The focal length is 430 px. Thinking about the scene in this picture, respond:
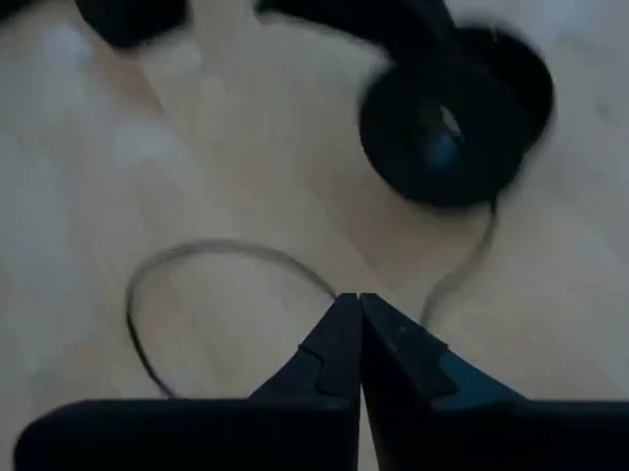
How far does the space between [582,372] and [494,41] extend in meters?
0.131

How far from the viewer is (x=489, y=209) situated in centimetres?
19.8

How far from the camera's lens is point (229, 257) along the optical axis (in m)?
0.221

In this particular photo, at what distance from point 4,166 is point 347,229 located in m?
0.257

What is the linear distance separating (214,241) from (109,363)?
79mm

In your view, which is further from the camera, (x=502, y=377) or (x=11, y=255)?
(x=11, y=255)

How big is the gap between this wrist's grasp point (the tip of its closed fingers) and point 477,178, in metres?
0.092

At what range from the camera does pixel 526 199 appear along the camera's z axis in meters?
0.196

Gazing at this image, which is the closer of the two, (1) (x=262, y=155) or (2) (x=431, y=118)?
(2) (x=431, y=118)

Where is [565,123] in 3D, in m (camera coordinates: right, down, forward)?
(0.125, -0.056, 0.210)

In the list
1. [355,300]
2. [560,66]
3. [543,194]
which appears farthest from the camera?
[560,66]

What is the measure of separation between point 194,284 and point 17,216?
14.6cm

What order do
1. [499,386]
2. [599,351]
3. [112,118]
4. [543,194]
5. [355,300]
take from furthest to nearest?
[112,118]
[543,194]
[599,351]
[355,300]
[499,386]

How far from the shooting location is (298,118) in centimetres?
25.6

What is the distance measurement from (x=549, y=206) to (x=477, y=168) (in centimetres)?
5.1

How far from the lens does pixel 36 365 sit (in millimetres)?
217

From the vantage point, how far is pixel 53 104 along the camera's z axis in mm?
323

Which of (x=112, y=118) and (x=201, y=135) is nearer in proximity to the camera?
(x=201, y=135)

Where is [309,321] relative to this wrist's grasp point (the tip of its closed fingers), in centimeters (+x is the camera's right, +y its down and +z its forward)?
(-1.3, 2.0, 8.5)

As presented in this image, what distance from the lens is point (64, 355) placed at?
21.7cm

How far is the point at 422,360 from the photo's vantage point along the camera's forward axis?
0.069m

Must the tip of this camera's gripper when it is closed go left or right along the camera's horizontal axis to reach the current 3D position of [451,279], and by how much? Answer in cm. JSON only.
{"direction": "right", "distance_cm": 4.9}

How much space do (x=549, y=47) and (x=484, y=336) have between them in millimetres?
172

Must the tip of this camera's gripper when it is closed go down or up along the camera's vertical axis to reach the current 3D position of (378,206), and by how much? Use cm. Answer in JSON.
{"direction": "up", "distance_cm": 3.4}

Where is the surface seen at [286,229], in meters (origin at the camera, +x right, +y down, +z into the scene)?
(-0.015, -0.003, 0.221)

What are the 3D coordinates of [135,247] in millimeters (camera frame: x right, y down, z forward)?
(-100, 7, 238)

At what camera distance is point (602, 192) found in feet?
0.621
